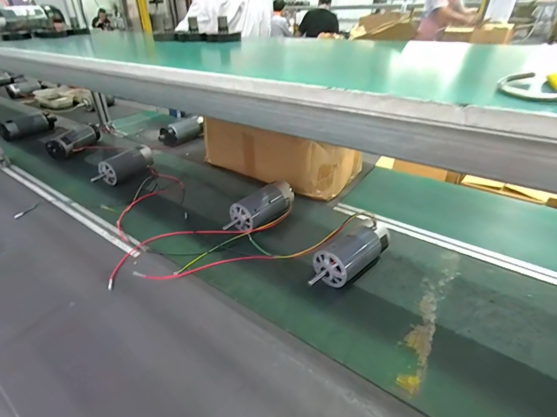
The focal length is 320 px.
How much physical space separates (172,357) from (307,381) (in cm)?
21.9

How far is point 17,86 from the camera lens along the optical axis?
213.5cm

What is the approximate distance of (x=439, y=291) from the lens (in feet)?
2.127

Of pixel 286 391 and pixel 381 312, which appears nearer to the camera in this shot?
pixel 286 391

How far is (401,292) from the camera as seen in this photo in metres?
0.647

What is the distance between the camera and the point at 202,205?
936 mm

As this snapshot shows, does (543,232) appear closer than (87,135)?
Yes

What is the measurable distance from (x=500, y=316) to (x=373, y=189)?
19.51 inches

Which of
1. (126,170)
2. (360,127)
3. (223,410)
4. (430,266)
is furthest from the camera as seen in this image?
(126,170)

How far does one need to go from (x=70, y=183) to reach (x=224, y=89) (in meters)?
0.901

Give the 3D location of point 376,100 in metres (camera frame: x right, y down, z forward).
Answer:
(0.089, -0.098, 0.295)

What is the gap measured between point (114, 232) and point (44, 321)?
0.279 meters

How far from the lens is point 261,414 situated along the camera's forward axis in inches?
17.45

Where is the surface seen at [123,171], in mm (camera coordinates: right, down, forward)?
(-534, -126, 1051)

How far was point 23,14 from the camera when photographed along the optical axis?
1.059 meters

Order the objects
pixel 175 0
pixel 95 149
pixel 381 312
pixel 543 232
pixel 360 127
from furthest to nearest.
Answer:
pixel 175 0 > pixel 95 149 > pixel 543 232 > pixel 381 312 > pixel 360 127

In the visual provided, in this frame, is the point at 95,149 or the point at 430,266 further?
the point at 95,149

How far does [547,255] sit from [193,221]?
0.899m

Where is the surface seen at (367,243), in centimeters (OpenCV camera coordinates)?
(18.3, 7.3, 67.1)

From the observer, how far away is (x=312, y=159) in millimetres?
865

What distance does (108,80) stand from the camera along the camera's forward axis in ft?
1.634

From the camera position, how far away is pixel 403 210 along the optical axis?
3.150ft

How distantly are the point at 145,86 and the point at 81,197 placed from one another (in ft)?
2.319
